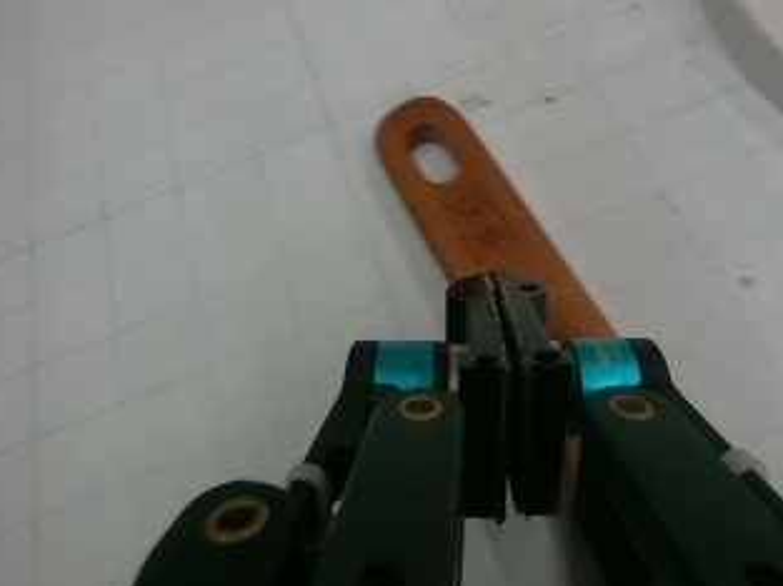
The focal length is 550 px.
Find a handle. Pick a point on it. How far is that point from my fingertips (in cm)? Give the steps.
Where the fingertips would meet: pixel (479, 330), depth ≈ 11.2 cm
Handle: pixel (464, 189), depth ≈ 13.8 cm
Ahead = object depth - fingertip depth = 13.8 - 11.2 = 2.6 cm
Right of the fingertips ≈ -0.2 cm
Down from the fingertips ≈ -3.4 cm
Straight-line distance = √(ahead² + right² + down²) = √(2.6² + (-0.2)² + (-3.4)²) = 4.3 cm
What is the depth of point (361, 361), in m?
0.076
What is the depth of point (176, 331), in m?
0.139
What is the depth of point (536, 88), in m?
0.150
